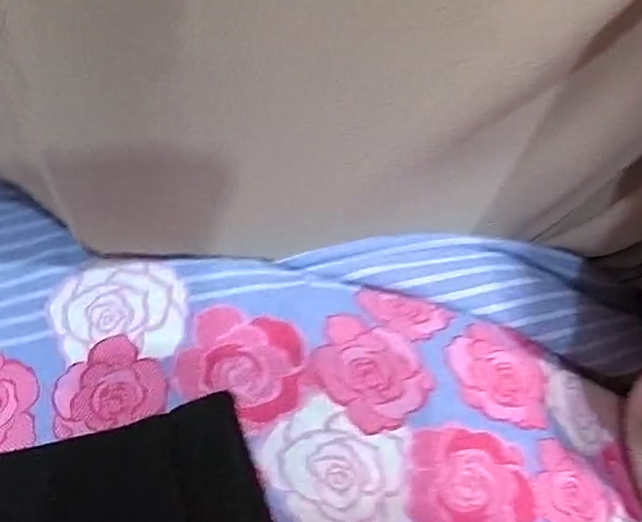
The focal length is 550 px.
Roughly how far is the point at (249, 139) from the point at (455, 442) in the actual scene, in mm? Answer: 96 millimetres
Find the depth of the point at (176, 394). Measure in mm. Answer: 139 millimetres
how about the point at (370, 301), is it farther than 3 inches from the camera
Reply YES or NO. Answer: YES
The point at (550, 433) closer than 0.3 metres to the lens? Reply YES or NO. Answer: YES
